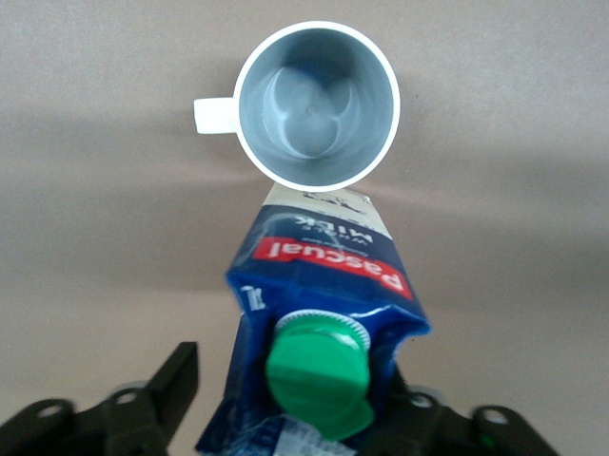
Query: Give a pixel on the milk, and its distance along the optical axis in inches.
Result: (318, 313), 4.5 in
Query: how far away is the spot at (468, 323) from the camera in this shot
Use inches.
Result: 13.1
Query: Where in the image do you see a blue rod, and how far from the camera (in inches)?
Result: Not in view.
